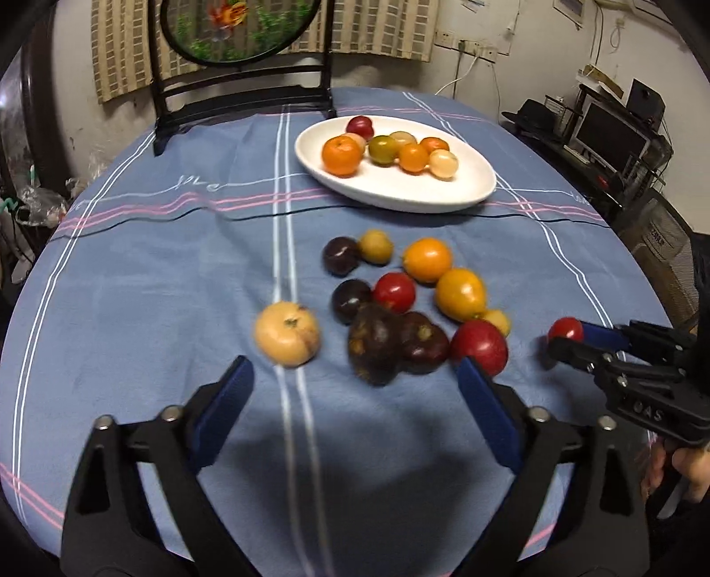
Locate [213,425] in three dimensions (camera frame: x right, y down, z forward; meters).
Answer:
(-0.043, 0.044, 0.067)

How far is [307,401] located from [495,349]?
11.7cm

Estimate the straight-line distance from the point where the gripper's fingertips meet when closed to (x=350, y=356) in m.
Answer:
0.024

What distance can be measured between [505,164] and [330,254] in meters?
0.368

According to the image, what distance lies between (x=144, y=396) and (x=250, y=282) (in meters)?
0.119

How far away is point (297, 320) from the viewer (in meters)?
0.158

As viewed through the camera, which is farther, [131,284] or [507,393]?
[131,284]

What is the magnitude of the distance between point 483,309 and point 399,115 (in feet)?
1.479

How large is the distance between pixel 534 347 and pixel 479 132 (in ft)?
1.532

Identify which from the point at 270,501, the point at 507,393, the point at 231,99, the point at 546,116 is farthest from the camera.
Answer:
the point at 546,116

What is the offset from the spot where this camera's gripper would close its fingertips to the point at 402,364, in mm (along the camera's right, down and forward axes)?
(29, 14, 25)

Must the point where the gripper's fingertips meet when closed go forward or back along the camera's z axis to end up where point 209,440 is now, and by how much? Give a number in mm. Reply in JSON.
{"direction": "back", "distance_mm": 68}

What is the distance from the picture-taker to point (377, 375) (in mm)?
149

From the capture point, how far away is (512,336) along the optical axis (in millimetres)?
187

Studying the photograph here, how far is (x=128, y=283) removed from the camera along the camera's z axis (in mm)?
187

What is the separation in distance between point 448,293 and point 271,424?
0.470 ft

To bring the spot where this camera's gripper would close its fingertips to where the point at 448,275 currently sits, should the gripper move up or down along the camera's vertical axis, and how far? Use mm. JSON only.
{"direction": "up", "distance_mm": 39}

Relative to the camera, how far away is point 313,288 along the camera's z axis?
208mm

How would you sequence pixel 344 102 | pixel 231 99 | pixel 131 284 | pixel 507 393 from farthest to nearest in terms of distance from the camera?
pixel 344 102 > pixel 231 99 > pixel 131 284 > pixel 507 393

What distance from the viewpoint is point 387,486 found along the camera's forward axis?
4.68 inches

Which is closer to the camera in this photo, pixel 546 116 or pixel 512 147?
pixel 512 147

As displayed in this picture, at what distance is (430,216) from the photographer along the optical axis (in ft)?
0.890

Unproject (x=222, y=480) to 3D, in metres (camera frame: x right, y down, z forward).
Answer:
(-0.075, 0.112, 0.110)

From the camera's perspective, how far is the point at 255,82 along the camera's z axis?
2.801 ft

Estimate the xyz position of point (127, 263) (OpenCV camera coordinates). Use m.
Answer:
(-0.223, -0.018, 0.199)

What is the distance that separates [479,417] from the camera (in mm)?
85

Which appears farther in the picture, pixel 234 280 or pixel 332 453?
pixel 234 280
